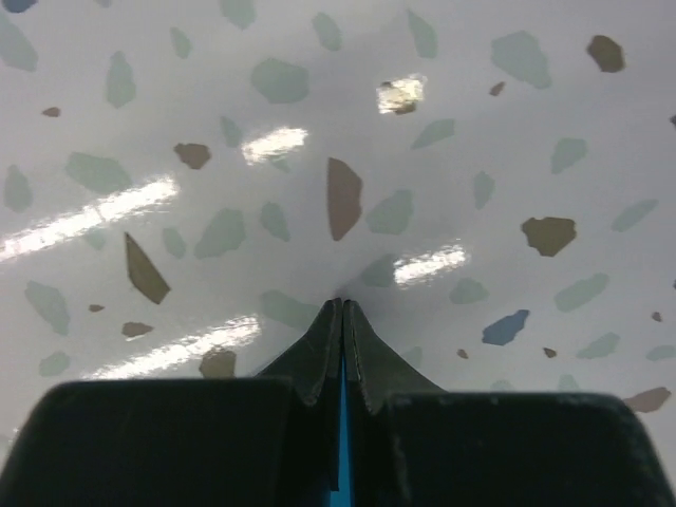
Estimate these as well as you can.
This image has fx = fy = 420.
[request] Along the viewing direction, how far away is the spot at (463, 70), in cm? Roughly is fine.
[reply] 13 cm
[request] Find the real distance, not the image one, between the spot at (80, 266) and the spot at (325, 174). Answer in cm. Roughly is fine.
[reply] 9 cm
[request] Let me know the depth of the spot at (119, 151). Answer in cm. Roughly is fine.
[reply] 13 cm
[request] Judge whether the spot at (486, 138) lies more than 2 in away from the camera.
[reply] yes
